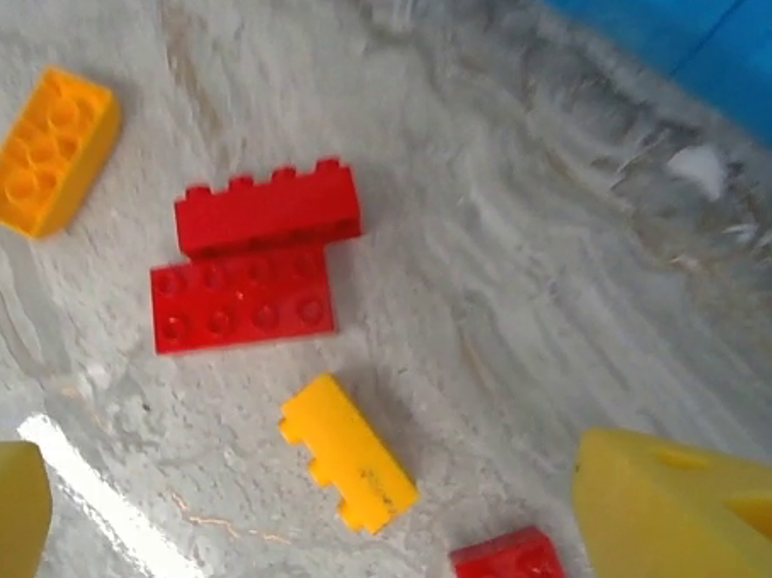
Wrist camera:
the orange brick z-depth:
10.2 inches
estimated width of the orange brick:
1.5 inches
